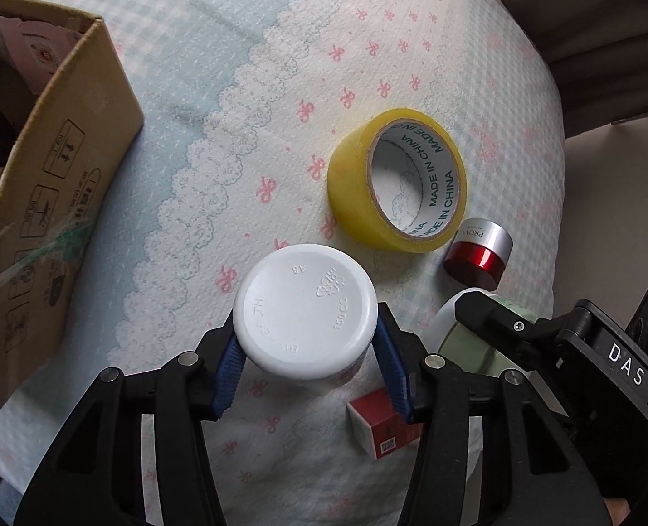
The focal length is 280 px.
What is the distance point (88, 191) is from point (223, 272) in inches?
3.76

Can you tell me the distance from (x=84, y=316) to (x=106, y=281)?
0.032m

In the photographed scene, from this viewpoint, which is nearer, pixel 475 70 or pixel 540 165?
pixel 475 70

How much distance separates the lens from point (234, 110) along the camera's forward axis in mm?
153

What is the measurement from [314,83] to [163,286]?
0.564 feet

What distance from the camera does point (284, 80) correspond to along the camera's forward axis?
16.1 centimetres

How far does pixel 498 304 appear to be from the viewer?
0.378 feet

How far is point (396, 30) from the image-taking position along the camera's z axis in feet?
0.619

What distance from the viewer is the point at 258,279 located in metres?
0.099

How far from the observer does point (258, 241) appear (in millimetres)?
171

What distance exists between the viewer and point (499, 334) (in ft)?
0.343

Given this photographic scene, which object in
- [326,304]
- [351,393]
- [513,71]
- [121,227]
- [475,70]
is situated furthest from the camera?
[513,71]

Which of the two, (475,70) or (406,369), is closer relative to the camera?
(406,369)

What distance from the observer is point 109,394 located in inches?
2.13

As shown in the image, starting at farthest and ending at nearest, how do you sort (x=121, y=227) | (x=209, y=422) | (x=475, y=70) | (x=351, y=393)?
(x=475, y=70) → (x=351, y=393) → (x=209, y=422) → (x=121, y=227)

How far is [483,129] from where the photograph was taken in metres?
0.239

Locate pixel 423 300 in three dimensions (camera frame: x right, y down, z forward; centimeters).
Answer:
(8.4, 3.3, 22.5)

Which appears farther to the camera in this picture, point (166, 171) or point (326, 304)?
point (166, 171)

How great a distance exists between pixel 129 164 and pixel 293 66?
131 millimetres

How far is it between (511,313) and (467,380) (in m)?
0.060

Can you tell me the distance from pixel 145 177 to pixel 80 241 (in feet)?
0.189

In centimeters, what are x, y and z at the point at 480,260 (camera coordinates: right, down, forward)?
(12.3, 0.1, 19.4)

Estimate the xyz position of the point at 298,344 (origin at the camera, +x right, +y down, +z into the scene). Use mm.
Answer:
(-8, 26, 88)
